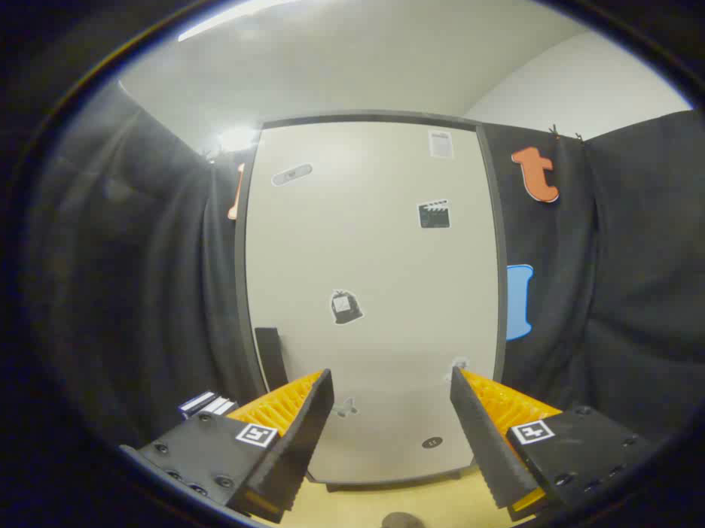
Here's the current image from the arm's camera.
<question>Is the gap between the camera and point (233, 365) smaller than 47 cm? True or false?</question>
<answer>False.</answer>
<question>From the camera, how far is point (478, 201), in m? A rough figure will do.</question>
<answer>About 0.31 m.</answer>
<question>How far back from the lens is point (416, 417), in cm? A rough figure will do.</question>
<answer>About 30 cm.</answer>
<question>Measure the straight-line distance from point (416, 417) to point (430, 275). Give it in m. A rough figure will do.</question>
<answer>About 0.25 m.</answer>
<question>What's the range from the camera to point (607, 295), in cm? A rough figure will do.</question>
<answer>About 55 cm.</answer>
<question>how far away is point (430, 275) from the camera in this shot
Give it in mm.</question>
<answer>About 305 mm.</answer>
